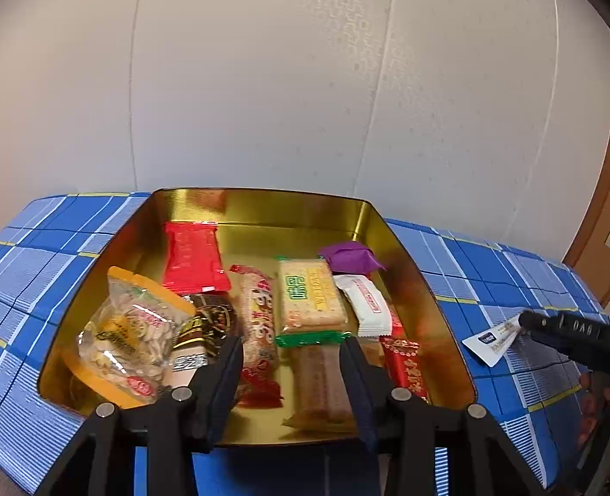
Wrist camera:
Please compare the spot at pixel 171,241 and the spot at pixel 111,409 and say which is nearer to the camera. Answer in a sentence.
Comparing the spot at pixel 171,241 with the spot at pixel 111,409, the nearer to the camera is the spot at pixel 111,409.
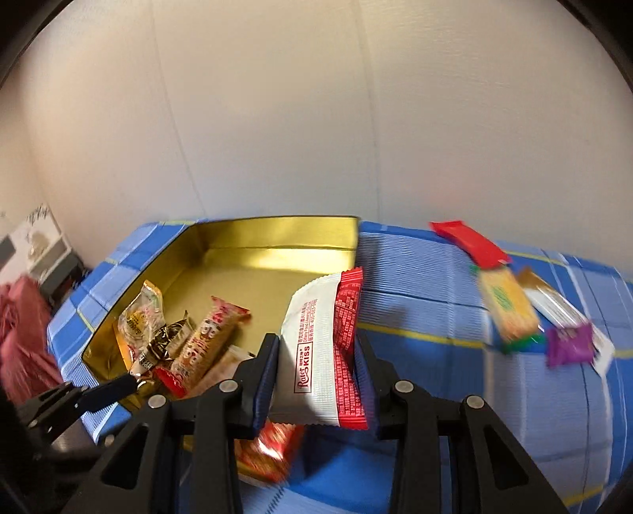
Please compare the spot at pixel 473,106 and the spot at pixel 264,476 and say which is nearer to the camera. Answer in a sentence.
Comparing the spot at pixel 473,106 with the spot at pixel 264,476, the nearer to the camera is the spot at pixel 264,476.
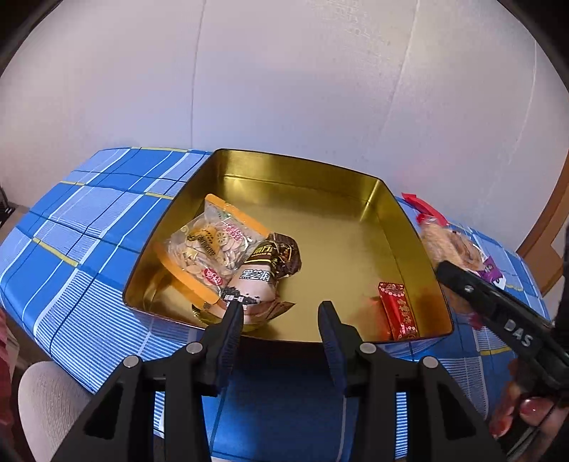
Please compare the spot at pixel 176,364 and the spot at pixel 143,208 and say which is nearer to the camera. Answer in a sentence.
Comparing the spot at pixel 176,364 with the spot at pixel 143,208, the nearer to the camera is the spot at pixel 176,364.
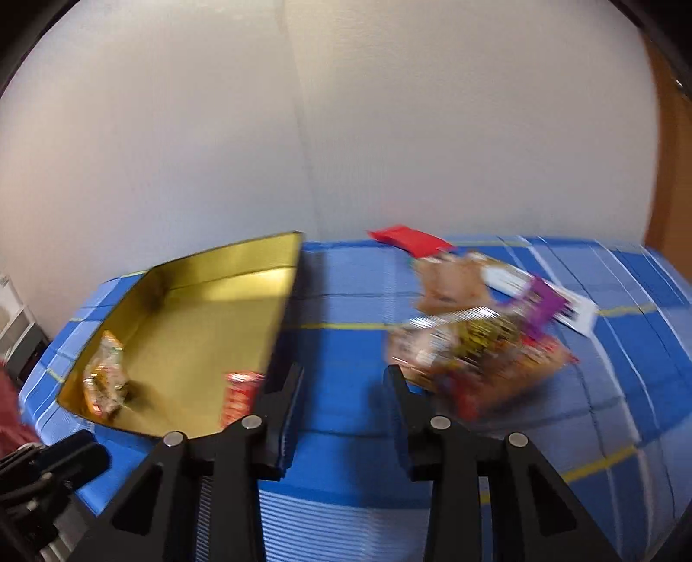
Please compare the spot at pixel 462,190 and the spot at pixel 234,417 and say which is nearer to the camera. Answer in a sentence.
Comparing the spot at pixel 462,190 with the spot at pixel 234,417, the nearer to the camera is the spot at pixel 234,417.
